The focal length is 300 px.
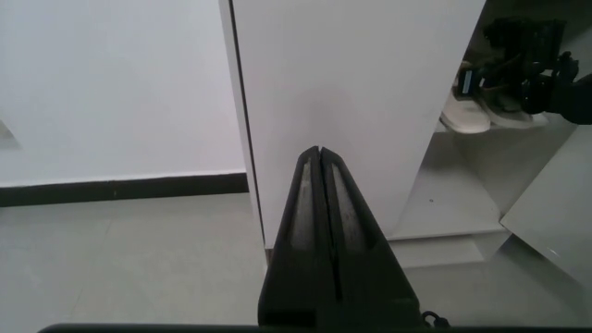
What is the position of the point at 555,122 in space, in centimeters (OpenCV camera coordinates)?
(35.0, -6.4, 39.6)

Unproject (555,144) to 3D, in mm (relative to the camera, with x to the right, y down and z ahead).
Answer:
(353, -35, 399)

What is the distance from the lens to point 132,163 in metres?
0.61

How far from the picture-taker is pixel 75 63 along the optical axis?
478 millimetres

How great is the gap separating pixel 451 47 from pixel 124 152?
0.58m

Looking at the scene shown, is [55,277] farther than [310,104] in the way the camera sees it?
Yes

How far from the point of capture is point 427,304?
1.746 feet

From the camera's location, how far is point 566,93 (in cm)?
29.2

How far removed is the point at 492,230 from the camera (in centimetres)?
49.3

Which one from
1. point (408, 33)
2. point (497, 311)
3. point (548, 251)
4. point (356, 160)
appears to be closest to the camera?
point (408, 33)

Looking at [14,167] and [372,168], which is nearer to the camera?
[372,168]

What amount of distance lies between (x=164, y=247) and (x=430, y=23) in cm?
57.8

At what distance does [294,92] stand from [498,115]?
0.27 m

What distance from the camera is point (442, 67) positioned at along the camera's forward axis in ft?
0.92

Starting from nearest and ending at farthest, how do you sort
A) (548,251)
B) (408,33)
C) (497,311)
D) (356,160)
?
(408,33), (356,160), (548,251), (497,311)

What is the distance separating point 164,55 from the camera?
0.48m

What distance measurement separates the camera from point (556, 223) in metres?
0.41

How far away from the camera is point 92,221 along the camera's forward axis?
634mm

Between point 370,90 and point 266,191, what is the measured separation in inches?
6.70

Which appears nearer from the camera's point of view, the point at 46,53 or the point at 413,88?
the point at 413,88

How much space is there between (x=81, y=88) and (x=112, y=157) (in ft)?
0.48

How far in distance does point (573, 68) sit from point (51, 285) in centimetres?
83.0

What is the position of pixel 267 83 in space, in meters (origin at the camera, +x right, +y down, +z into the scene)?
(-0.023, -0.079, 0.275)
